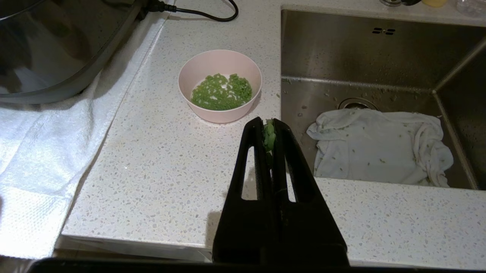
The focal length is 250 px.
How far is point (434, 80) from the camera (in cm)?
62.8
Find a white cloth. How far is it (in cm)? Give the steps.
Position in the image: (382, 147)
Edge pixels: (318, 141), (450, 151)
Apparent size = √((450 − 318)² + (151 − 141)²) = 132 px
Real size ≈ 30.7 cm
Distance from the camera = focal length × real size / apparent size = 250 × 30.7 / 132 = 58.1 cm
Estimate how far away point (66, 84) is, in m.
0.302
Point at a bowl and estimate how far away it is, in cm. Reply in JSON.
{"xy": [223, 61], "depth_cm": 38.0}
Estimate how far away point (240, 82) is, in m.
0.380
